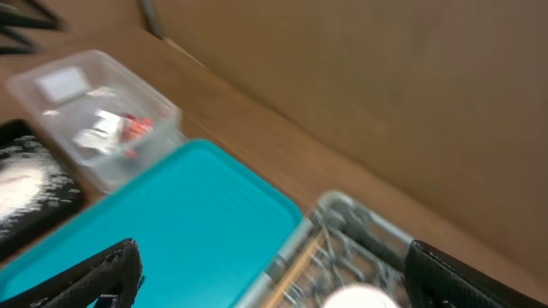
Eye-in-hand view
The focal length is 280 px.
### I need to know which of the teal tray @ column 171, row 213 and the point at column 43, row 61 is farther from the camera.
point at column 43, row 61

### Straight-line distance, the point at column 77, row 275 to the tub @ column 94, row 102 in cm? A rough figure will do.
74

### whats closer to the camera the tub @ column 94, row 102 or the point at column 479, row 72
point at column 479, row 72

### what depth is the point at column 518, row 141 at
Give it in cm. A rough figure will do.
37

### Quick one: depth of the point at column 172, row 48 in cm? A rough figure will do.
87

### Compare the point at column 84, row 182 with the point at column 244, row 275: which one is closer to the camera?
point at column 244, row 275

### Estimate the camera's range to the point at column 77, row 275. Give it in cm. A rough figure will do.
7

### Estimate the real-world distance between the teal tray @ column 171, row 213 and the point at column 244, row 275. Give it in cm. A rough figure will do.
17

